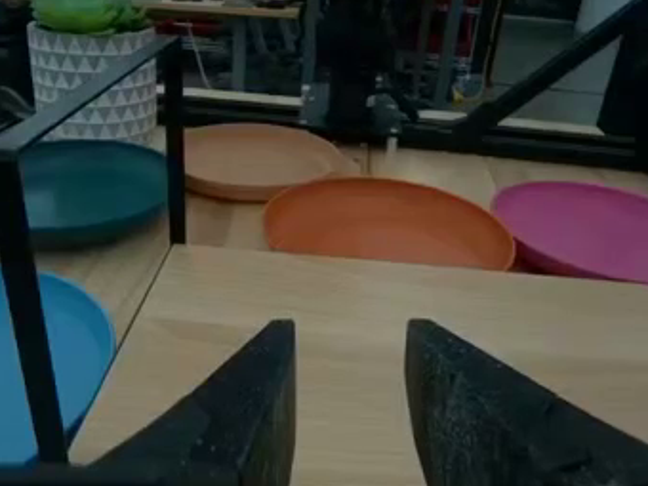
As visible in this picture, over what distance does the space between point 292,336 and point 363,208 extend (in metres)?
0.476

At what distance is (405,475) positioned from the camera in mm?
261

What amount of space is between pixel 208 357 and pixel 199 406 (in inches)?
9.92

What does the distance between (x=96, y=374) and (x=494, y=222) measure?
339mm

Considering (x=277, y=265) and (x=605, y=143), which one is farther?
(x=605, y=143)

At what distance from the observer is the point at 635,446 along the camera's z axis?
64 millimetres

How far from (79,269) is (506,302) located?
0.970ft

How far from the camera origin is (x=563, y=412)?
0.071 metres

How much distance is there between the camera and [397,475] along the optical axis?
261mm

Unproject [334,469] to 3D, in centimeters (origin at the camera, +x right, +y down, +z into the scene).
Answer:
(0.4, 9.6, 26.0)

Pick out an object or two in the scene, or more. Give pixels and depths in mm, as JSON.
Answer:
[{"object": "little open", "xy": [349, 450], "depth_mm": 270}]

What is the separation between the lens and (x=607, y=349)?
348 millimetres

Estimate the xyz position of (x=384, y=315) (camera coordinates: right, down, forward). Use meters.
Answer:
(0.035, 0.042, 0.364)

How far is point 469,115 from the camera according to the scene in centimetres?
75.5

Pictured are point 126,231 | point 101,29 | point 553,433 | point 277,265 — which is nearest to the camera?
point 553,433

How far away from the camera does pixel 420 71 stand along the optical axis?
3.405m

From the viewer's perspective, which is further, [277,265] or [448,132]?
[448,132]

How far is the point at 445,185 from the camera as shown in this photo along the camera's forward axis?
0.661 meters
